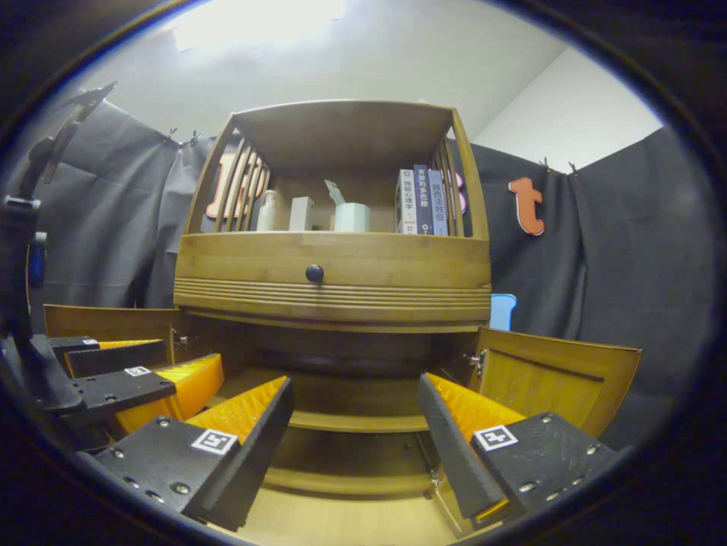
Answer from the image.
Prompt: The point at (510, 252): less than 200cm from camera?
Response: yep

Prompt: The point at (281, 387): less than 30cm from camera?
Response: yep

Prompt: The point at (387, 241): less than 40cm from camera?
Response: yep

Prompt: The point at (507, 240): less than 150cm from camera?
Response: yep

Prompt: The point at (335, 239): less than 20cm from camera?
Response: nope

Prompt: The point at (478, 421): less than 4.4cm from camera?
Response: nope

Prompt: is the point at (267, 434) closer than 20cm to the camera
Response: yep

